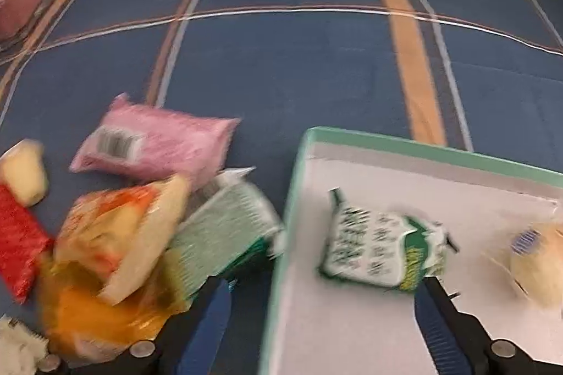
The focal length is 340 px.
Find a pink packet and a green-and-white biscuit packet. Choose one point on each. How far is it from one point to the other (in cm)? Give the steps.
Pink packet: at (136, 141), depth ≈ 18.2 cm
Green-and-white biscuit packet: at (387, 250), depth ≈ 17.0 cm
Gap in the image plane ≈ 15.9 cm
Depth gap = 18.2 − 17.0 = 1.2 cm
Distance = √(gap in the image plane² + depth gap²) = √(15.9² + 1.2²) = 15.9 cm
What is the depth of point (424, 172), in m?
0.21
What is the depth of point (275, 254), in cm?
15.8
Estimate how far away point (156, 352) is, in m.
0.07
